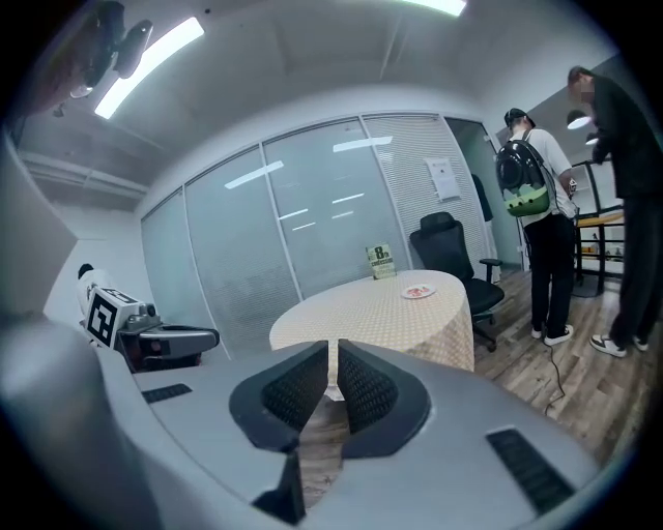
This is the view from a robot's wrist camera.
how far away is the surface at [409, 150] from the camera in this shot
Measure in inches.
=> Roughly 53.1 in.
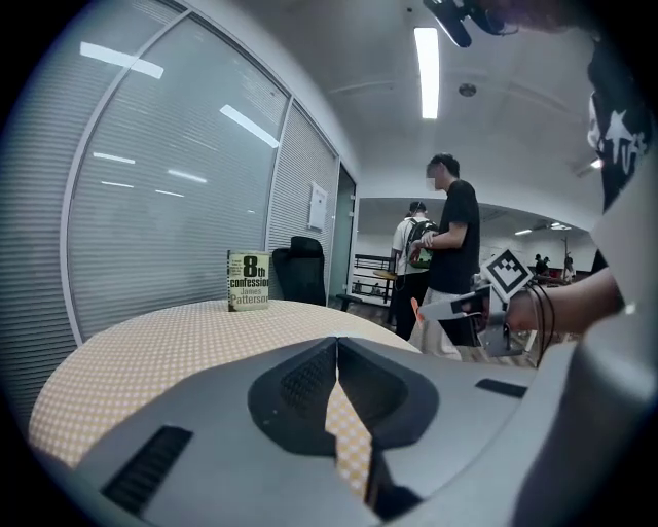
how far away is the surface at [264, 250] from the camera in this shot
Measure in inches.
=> Roughly 41.4 in.
